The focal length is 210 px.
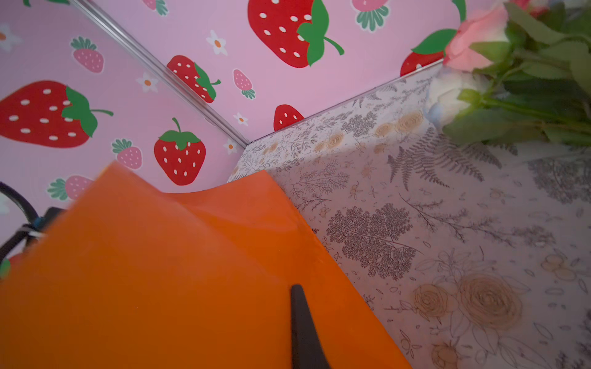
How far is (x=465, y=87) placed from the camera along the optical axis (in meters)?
0.23

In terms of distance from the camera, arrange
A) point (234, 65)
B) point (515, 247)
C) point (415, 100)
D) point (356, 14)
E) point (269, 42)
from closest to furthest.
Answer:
point (515, 247), point (415, 100), point (356, 14), point (269, 42), point (234, 65)

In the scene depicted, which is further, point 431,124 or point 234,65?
point 234,65

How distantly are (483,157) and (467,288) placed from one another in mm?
136

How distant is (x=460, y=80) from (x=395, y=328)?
0.26 m

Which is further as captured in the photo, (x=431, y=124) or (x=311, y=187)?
(x=311, y=187)

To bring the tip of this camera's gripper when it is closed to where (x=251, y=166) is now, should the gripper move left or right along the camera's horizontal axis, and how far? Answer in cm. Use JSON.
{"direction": "left", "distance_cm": 13.4}

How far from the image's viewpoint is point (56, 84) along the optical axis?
56.6cm

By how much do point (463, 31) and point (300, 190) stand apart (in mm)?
319

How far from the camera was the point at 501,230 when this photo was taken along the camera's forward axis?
187 mm

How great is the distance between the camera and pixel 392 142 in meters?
0.33

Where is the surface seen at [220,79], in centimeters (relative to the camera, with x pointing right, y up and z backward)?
(-22.9, 30.2, -66.7)

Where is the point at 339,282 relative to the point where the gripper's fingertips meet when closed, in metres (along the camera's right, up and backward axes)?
(0.057, -0.064, -0.153)

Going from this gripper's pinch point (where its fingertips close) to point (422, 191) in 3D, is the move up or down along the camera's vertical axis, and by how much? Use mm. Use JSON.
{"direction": "up", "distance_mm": 37}

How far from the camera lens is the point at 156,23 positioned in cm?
58.7

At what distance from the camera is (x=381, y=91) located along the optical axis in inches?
16.64

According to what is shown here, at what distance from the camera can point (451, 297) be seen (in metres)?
0.19

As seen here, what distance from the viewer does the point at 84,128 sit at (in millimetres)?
595

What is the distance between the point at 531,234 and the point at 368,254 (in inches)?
5.61

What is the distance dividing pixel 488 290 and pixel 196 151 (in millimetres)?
834

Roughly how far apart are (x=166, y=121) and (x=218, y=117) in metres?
0.18

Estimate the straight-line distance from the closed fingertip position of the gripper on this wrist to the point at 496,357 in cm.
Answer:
17.7

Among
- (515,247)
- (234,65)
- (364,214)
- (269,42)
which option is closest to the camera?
(515,247)

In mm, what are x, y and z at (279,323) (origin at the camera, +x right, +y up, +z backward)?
(-4, -47, -72)

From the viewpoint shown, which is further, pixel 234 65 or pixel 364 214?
pixel 234 65

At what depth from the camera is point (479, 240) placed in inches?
7.62

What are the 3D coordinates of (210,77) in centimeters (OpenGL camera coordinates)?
(-26.5, 31.4, -67.7)
